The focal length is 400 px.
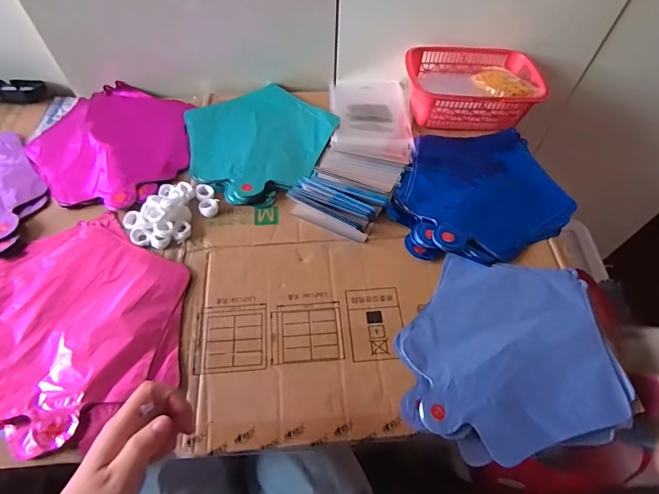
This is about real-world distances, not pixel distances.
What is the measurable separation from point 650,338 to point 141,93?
2.880 ft

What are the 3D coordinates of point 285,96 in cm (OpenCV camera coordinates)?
(-7.7, -26.2, 70.3)

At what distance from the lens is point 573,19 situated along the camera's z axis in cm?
67.3

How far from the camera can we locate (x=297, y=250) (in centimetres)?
54.2

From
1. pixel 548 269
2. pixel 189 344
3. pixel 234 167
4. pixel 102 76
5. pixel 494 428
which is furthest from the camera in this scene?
pixel 102 76

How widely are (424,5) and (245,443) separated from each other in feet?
2.216

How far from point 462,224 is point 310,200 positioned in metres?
0.213

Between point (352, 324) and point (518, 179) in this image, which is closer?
point (352, 324)

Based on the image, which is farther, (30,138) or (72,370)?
(30,138)

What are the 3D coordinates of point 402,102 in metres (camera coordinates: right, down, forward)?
(0.130, -0.258, 0.720)

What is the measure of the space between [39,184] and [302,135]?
39.2cm

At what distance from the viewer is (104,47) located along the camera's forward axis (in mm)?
672

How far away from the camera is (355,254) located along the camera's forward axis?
541mm

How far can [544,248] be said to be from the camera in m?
0.547

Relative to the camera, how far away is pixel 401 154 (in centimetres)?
62.4

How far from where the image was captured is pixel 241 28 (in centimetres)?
67.4

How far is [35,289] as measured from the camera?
49.4cm

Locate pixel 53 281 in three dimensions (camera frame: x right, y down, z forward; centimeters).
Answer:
(-34.3, 4.3, 50.0)

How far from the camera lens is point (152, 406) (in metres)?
0.313

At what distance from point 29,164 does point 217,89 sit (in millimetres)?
318

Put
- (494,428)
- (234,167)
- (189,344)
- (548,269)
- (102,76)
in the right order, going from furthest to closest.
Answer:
(102,76)
(234,167)
(548,269)
(189,344)
(494,428)

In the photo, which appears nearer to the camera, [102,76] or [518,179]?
[518,179]

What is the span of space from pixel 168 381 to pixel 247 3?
1.896 feet
